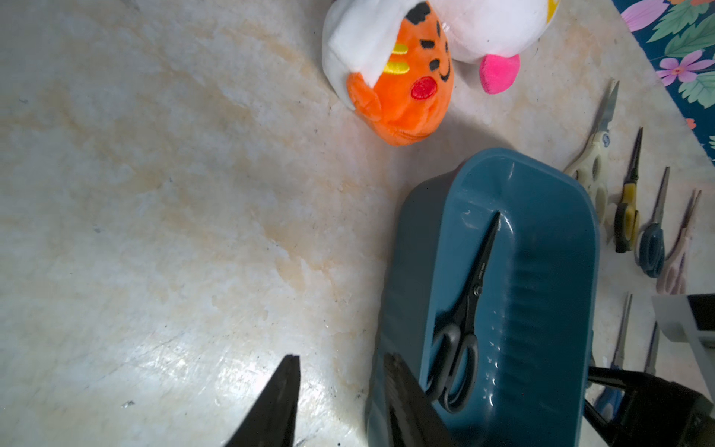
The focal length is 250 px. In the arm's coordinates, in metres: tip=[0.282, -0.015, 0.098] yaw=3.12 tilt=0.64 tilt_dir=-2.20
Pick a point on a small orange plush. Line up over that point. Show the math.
Small orange plush: pixel (403, 106)
Going straight down, the gripper lands at: (297, 307)
Error right in the picture: about 0.048 m
Error up in the picture: about 0.117 m
Picture right, in the arm's axes = (cos(yaw), sin(yaw)) = (cos(3.12), sin(3.12)) = (-1.000, 0.022)
Picture up, in the arm's axes = (-sin(yaw), cos(yaw)) = (-0.022, -1.000)
Move = error right * picture right + error up * picture up = 0.048 * (-1.000, 0.022) + 0.117 * (-0.022, -1.000) = (-0.051, -0.116) m
New position = tip + move = (0.282, -0.015) + (-0.051, -0.116) = (0.231, -0.131) m
Length of the move = sqrt((-0.051)^2 + (-0.116)^2) = 0.127 m
Lined up to begin with (within 0.02 m)? 0.127 >= 0.02, so no
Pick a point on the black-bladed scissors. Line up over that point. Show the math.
Black-bladed scissors: pixel (458, 331)
Going straight down, the gripper lands at: (297, 307)
Error right in the picture: about 0.136 m
Error up in the picture: about -0.030 m
Picture right, in the arm's axes = (cos(yaw), sin(yaw)) = (cos(3.12), sin(3.12)) = (-1.000, 0.022)
Picture up, in the arm's axes = (-sin(yaw), cos(yaw)) = (-0.022, -1.000)
Move = error right * picture right + error up * picture up = 0.136 * (-1.000, 0.022) + (-0.030) * (-0.022, -1.000) = (-0.135, 0.033) m
New position = tip + move = (0.282, -0.015) + (-0.135, 0.033) = (0.147, 0.018) m
Length of the move = sqrt((-0.135)^2 + 0.033^2) = 0.139 m
Lined up to begin with (within 0.02 m)? 0.139 >= 0.02, so no
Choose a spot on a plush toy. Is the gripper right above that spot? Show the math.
Plush toy: pixel (385, 48)
Going straight down, the gripper lands at: (297, 307)
Error right in the picture: about 0.031 m
Error up in the picture: about 0.139 m
Picture right, in the arm's axes = (cos(yaw), sin(yaw)) = (cos(3.12), sin(3.12)) = (-1.000, 0.022)
Picture up, in the arm's axes = (-sin(yaw), cos(yaw)) = (-0.022, -1.000)
Move = error right * picture right + error up * picture up = 0.031 * (-1.000, 0.022) + 0.139 * (-0.022, -1.000) = (-0.034, -0.138) m
New position = tip + move = (0.282, -0.015) + (-0.034, -0.138) = (0.248, -0.153) m
Length of the move = sqrt((-0.034)^2 + (-0.138)^2) = 0.142 m
Lined up (within 0.02 m)? 0.142 >= 0.02, so no
